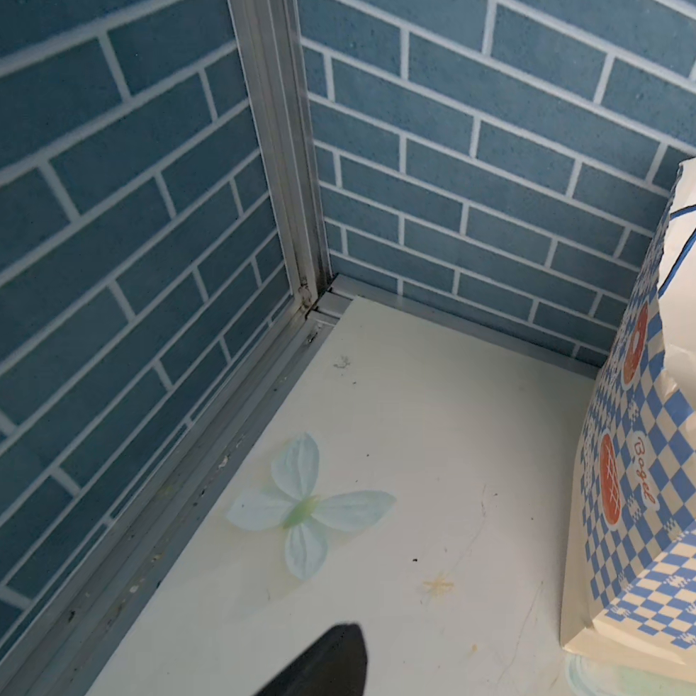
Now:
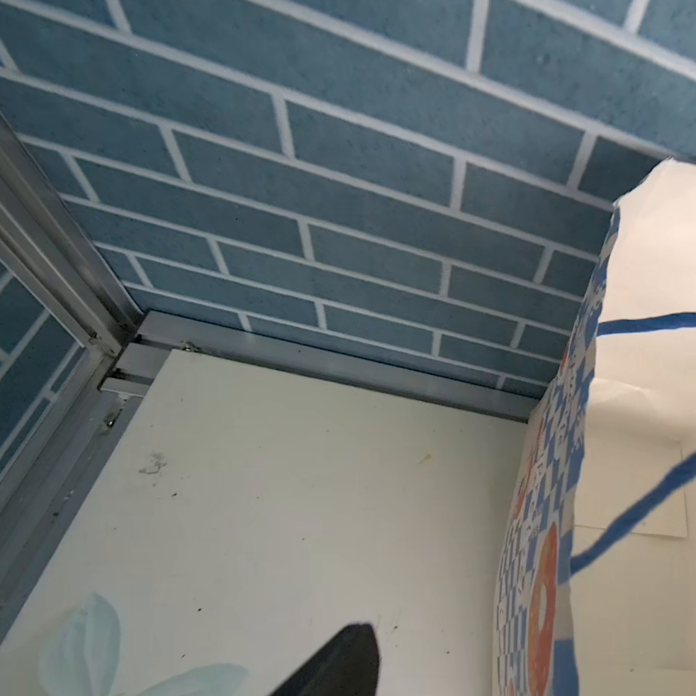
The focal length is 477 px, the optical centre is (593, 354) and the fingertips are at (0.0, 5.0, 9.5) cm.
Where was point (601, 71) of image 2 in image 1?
[674, 104]
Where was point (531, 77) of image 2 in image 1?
[631, 107]
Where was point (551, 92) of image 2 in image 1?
[642, 116]
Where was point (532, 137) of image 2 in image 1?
[626, 146]
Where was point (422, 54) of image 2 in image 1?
[569, 93]
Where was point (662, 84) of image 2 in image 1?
out of view
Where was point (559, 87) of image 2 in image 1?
[647, 113]
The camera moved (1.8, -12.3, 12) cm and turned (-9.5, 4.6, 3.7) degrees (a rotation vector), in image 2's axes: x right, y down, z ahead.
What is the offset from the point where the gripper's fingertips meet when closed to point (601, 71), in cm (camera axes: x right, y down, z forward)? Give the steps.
Same point in image 1: (674, 104)
Lens distortion: small, but non-square pixels can throw off triangulation
Depth ≈ 22.5 cm
Right of the camera ≈ 0.4 cm
Down from the camera ≈ -12.5 cm
From the fingertips = (right, down, depth) - fingertips = (0.4, -12.5, 22.5) - (0.0, 5.0, 9.5) = (0.4, -17.5, 13.0) cm
Between the fingers? no
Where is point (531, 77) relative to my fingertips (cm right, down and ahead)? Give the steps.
Same point in image 1: (631, 107)
Lens distortion: small, but non-square pixels can throw off triangulation
Depth ≈ 23.1 cm
Right of the camera ≈ -3.0 cm
Down from the camera ≈ -12.6 cm
From the fingertips = (right, down, depth) - fingertips = (-3.0, -12.6, 23.1) - (0.0, 5.0, 9.5) = (-3.0, -17.6, 13.6) cm
Between the fingers? no
